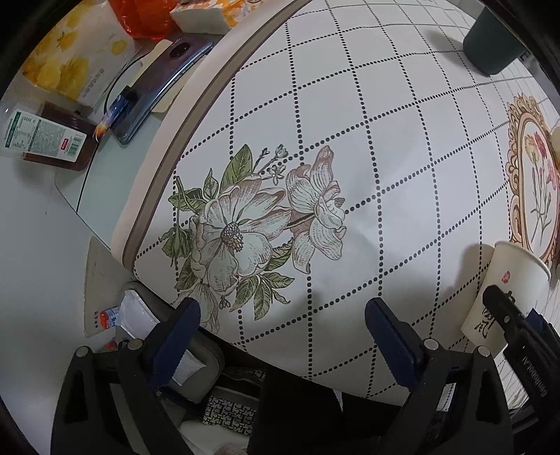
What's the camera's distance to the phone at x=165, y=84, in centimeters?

about 17.2 centimeters

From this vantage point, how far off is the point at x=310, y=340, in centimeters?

about 16.7 centimeters

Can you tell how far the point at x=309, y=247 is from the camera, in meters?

about 0.165 meters

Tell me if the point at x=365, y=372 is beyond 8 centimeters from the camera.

yes

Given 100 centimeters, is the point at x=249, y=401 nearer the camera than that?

yes

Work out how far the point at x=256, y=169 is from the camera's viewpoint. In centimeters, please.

about 16.7 centimeters

